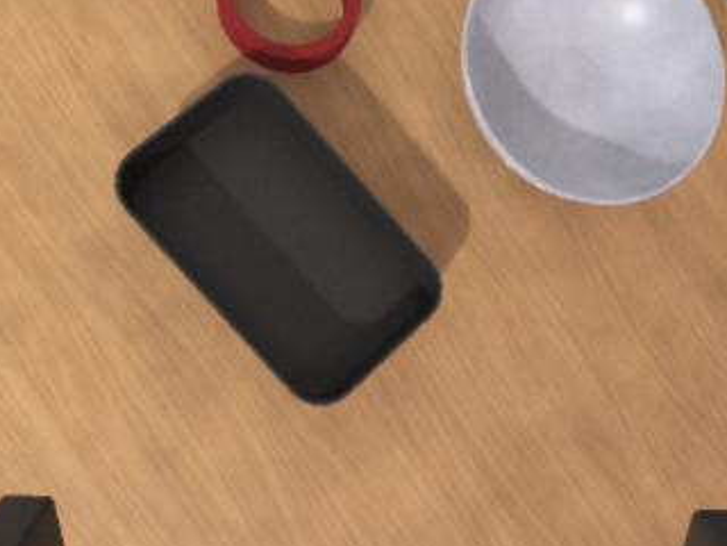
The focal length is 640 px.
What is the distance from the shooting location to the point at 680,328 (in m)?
0.468

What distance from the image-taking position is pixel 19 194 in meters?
0.399

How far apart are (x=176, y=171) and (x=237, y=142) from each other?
0.044m

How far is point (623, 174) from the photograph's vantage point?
0.446m

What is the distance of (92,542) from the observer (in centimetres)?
38.8

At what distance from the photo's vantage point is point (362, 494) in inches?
16.44

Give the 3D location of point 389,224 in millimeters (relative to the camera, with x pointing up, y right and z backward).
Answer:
(30, 16, -395)

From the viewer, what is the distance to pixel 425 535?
1.385 ft

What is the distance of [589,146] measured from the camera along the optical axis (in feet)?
1.521

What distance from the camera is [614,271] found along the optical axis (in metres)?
0.463

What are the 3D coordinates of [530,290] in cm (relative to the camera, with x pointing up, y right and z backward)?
(-1.2, 11.9, -45.1)
